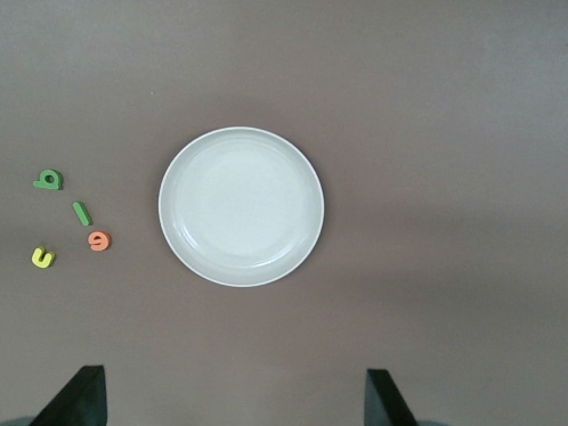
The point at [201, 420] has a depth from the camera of 63 centimetres.
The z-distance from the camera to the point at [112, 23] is 50 centimetres.
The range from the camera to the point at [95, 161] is 54 centimetres.
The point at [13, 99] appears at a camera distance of 52 centimetres.
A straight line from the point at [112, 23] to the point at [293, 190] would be 29 centimetres long.
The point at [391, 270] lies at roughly 58 centimetres from the camera.
